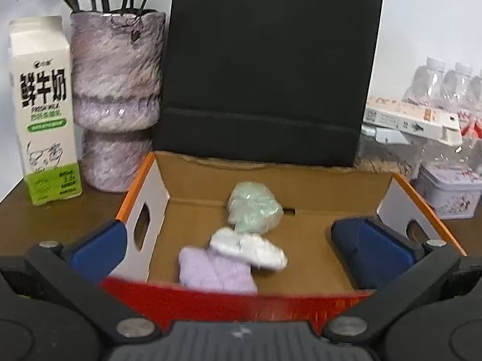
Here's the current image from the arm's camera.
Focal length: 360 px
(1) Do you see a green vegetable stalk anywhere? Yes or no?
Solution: no
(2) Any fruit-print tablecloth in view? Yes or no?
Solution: no
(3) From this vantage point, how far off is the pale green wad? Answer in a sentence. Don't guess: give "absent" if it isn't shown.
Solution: That's 39.0 cm.
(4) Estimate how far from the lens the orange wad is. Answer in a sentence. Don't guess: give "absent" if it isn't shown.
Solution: absent
